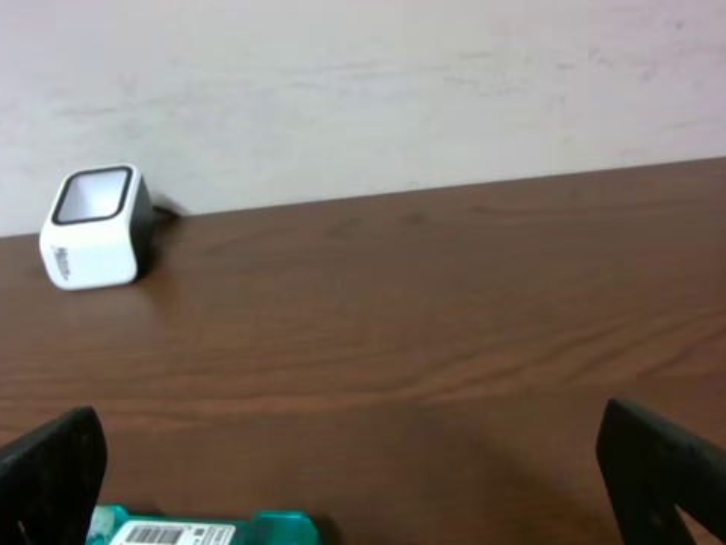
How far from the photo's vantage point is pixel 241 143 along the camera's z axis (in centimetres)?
56.4

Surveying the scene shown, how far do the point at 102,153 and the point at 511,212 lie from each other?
0.473m

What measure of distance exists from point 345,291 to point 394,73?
0.851ft

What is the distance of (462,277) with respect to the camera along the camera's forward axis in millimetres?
440

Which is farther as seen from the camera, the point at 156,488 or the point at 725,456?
the point at 156,488

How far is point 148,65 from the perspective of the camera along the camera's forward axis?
514 millimetres

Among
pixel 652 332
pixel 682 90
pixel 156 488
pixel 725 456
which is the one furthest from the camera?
pixel 682 90

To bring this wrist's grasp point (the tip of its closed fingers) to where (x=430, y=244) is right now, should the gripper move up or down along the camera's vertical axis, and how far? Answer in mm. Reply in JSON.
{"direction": "up", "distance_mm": 62}

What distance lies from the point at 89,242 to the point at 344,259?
24.0 centimetres

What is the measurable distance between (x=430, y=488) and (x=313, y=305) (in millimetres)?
196

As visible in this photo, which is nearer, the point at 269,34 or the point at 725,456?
the point at 725,456

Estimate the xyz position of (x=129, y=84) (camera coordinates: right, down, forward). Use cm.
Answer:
(-25.5, -20.6, 52.2)

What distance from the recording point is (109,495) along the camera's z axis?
0.275m

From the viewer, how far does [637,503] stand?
8.7 centimetres

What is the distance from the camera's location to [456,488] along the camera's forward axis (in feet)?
0.874

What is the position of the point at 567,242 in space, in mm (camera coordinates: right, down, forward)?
(195, -28, 477)

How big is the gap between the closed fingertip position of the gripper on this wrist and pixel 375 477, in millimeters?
197

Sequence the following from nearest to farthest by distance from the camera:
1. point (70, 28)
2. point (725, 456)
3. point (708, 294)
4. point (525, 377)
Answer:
point (725, 456) → point (525, 377) → point (708, 294) → point (70, 28)

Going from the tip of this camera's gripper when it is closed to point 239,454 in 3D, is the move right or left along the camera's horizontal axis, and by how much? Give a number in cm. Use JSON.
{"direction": "left", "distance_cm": 7.0}

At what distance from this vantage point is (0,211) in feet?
1.923

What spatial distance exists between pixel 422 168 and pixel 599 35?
0.232 m

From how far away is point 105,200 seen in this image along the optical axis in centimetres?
47.7

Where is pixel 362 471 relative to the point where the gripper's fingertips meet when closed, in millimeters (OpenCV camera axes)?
(4, 79, 184)

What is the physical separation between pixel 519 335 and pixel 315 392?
0.512 feet

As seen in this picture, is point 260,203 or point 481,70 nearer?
point 481,70

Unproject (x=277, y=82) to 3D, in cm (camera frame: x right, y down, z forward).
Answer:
(-9.4, -20.8, 53.3)

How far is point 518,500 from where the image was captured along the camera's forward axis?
258 millimetres
